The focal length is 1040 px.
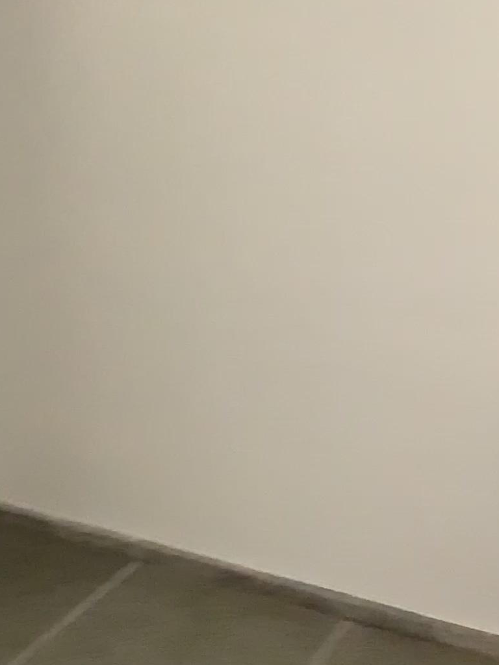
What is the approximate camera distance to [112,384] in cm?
296

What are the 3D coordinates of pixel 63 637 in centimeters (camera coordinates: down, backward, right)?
(81, -268, -49)

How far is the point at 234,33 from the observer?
253 cm

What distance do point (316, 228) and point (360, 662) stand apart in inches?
43.3

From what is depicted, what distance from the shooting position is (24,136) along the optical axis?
287 centimetres

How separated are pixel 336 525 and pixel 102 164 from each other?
115 cm

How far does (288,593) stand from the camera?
287cm

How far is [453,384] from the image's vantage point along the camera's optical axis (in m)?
2.52

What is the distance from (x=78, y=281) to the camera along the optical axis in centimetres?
292

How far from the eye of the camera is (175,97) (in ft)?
8.67

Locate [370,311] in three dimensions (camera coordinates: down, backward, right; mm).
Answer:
(-51, -2568, 295)

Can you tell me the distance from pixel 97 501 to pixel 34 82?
1222 mm

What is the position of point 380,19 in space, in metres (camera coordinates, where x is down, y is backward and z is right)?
(-0.69, -2.38, 0.29)

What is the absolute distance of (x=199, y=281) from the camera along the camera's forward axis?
2.75 m

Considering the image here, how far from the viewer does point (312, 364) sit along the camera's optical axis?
2.67 meters
